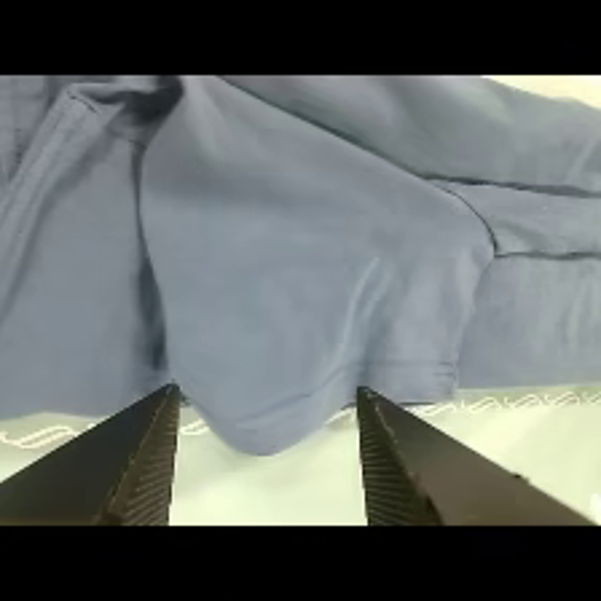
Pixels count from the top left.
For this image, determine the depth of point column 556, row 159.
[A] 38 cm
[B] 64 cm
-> [A]
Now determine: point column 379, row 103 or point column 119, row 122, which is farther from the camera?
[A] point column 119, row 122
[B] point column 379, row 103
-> [B]
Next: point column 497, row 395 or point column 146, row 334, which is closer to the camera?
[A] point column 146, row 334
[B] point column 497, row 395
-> [A]
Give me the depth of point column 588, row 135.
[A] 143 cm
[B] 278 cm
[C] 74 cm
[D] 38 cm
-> [D]
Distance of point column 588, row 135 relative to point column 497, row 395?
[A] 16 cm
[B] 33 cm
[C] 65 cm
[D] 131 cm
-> [A]
